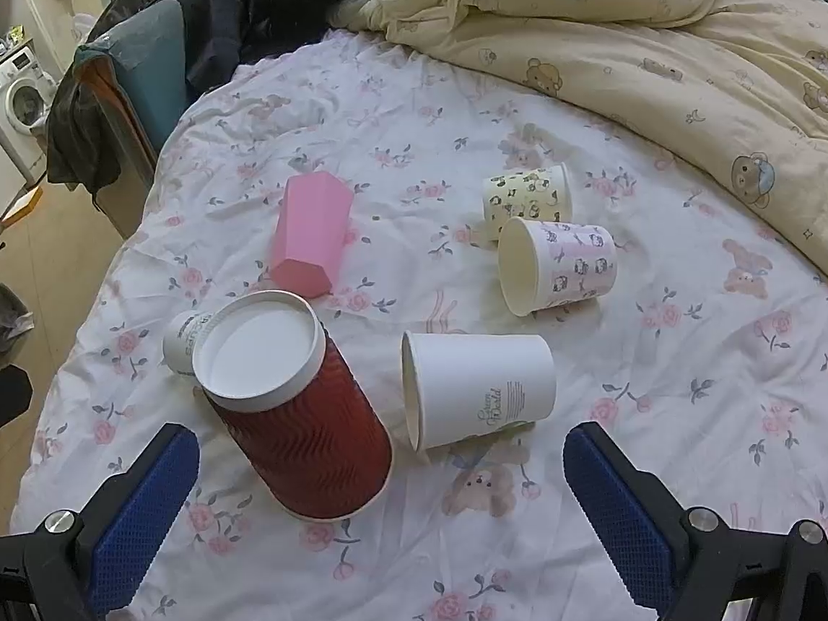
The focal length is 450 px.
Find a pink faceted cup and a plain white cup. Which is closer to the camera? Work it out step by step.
Pink faceted cup: at (312, 236), depth ≈ 34.5 cm
Plain white cup: at (478, 391), depth ≈ 22.4 cm
Compare the depths: 22.4 < 34.5
Closer to the camera: plain white cup
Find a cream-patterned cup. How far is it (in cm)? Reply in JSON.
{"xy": [529, 196], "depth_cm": 32.4}
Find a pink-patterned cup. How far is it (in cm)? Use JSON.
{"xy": [558, 265], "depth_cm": 27.0}
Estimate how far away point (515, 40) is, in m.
0.491
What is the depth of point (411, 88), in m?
0.569
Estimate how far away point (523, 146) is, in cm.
44.4
